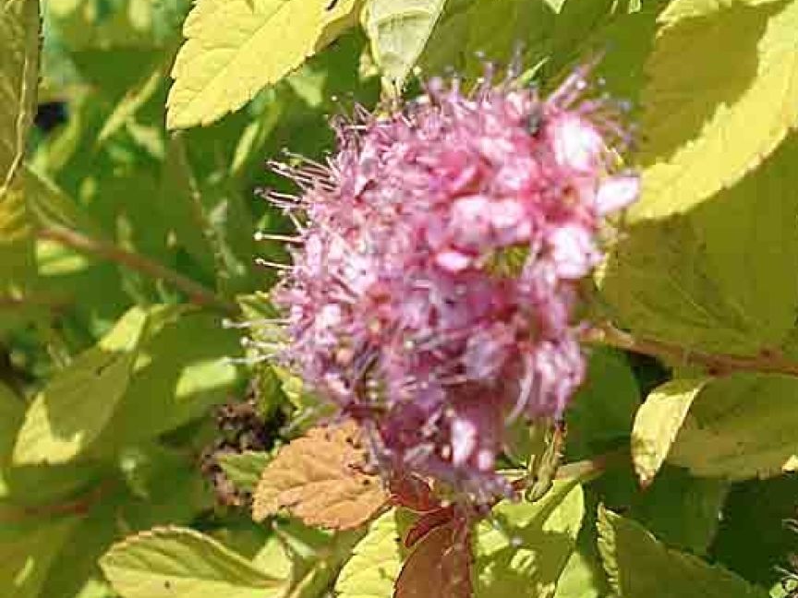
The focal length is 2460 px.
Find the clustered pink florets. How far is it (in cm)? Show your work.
Pixel: (450, 270)
Opposite edges: (386, 472), (511, 86)
Apparent span = √((511 − 386)² + (472 − 86)²) = 406 px
Actual span ≈ 4.0 cm
Distance = focal length × actual span ÷ apparent span = 2460 × 4.0 ÷ 406 = 24.2 cm
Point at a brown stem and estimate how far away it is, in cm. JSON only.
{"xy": [727, 361], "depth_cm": 27.7}
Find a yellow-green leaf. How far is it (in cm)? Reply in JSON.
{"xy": [755, 50], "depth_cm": 25.5}
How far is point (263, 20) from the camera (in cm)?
30.2
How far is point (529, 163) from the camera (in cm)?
24.1
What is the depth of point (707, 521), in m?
0.308
